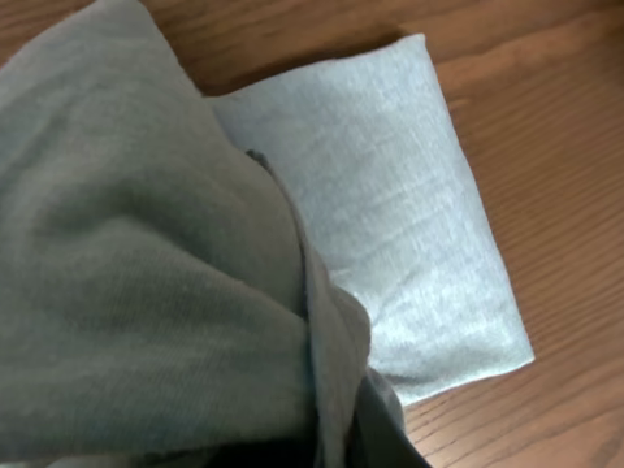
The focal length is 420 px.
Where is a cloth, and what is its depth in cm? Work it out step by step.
Pixel: (346, 122)
Endpoints: (315, 64), (432, 395)
Apparent size = sqrt((432 - 315)^2 + (395 - 64)^2) = 351 px
True size ≈ 17.1 cm
Distance = focal length * true size / apparent size = 420 * 17.1 / 351 = 20.5 cm
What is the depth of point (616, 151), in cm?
23.0
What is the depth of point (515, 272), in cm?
21.7
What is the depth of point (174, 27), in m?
0.20
